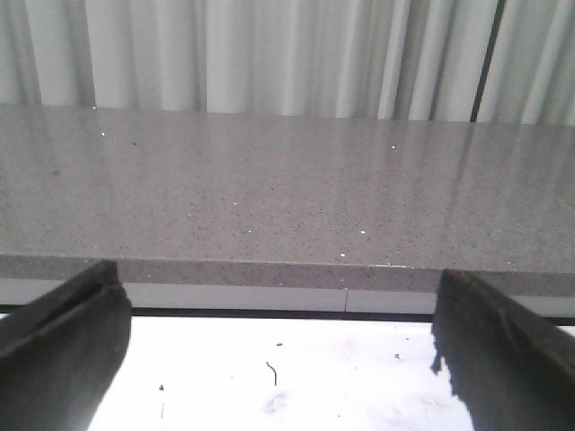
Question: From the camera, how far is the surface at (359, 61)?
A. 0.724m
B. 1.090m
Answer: B

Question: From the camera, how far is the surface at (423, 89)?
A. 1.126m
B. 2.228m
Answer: A

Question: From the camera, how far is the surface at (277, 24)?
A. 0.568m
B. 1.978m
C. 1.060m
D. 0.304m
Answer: C

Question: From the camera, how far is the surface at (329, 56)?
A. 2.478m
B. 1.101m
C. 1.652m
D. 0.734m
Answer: B

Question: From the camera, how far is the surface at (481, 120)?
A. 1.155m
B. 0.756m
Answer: A

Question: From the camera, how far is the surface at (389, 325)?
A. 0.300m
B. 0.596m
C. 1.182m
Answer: B

